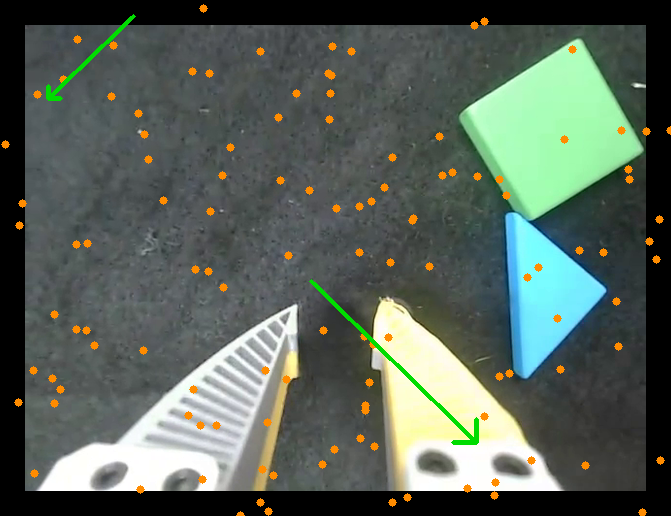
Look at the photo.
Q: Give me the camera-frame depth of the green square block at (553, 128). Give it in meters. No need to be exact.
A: 0.12 m
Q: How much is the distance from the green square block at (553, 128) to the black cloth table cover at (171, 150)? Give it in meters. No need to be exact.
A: 0.11 m
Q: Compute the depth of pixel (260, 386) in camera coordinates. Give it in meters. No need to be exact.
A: 0.09 m
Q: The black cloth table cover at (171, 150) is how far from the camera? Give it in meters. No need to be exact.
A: 0.13 m
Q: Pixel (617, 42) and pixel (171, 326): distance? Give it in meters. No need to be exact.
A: 0.15 m
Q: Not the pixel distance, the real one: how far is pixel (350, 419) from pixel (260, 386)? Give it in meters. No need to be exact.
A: 0.05 m
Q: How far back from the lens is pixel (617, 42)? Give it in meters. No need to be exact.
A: 0.12 m
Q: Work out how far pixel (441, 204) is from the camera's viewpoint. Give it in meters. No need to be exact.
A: 0.13 m
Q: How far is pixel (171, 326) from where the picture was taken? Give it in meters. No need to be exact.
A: 0.14 m
